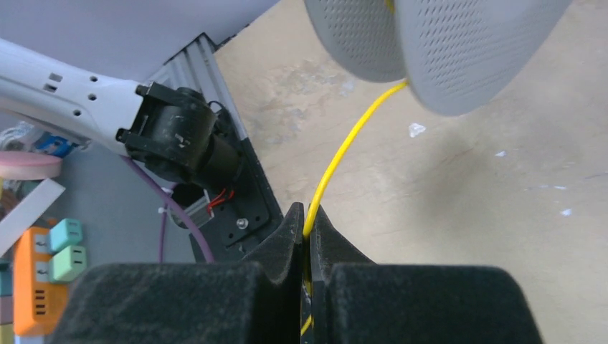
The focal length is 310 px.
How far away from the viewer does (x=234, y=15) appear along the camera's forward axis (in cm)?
55.3

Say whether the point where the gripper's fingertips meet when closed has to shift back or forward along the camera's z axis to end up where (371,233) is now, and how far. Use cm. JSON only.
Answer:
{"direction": "forward", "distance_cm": 17.0}

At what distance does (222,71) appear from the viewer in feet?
1.668

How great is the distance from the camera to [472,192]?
0.294 meters

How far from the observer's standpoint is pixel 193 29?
551 millimetres

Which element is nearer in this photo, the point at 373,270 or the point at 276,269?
the point at 373,270

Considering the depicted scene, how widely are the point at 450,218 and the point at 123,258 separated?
43.0 centimetres

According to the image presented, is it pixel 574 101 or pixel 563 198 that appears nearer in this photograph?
pixel 563 198

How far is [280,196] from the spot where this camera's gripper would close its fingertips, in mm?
233

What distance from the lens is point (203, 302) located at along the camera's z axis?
0.104 ft

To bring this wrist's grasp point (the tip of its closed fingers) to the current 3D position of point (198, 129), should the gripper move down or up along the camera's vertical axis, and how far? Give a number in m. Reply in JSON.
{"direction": "up", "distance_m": 0.062}

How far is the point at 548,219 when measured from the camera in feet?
0.859

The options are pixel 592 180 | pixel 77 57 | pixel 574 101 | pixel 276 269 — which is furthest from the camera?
pixel 77 57

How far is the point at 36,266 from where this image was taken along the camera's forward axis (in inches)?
17.47

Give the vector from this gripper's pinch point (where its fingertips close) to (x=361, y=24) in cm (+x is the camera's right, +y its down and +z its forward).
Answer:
(3.1, -10.1, 2.5)

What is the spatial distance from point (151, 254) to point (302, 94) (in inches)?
11.70

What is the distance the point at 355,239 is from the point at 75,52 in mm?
531

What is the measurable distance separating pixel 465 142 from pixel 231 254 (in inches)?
11.24

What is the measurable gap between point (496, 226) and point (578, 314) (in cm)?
8.2

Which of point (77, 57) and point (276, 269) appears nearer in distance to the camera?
point (276, 269)

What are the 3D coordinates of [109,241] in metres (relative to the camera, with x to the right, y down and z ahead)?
(-0.301, 0.097, 0.462)

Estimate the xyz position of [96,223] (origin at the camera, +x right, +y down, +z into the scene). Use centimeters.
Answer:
(-33.9, 7.3, 48.9)

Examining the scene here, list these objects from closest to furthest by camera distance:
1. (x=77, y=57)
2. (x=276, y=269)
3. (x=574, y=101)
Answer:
(x=276, y=269) < (x=574, y=101) < (x=77, y=57)

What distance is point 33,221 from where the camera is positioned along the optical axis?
48.7 cm

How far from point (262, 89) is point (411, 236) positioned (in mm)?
294

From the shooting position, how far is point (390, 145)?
0.344 metres

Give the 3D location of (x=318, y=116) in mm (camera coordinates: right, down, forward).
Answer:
(11, -77, 398)
